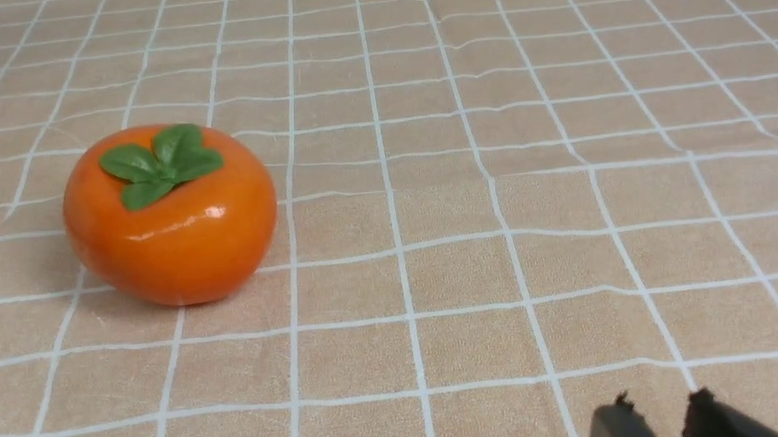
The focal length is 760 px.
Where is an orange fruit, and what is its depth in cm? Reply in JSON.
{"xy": [170, 196], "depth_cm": 29.5}
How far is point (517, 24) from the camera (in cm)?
49.2
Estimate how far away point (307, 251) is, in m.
0.346
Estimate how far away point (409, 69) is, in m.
0.463
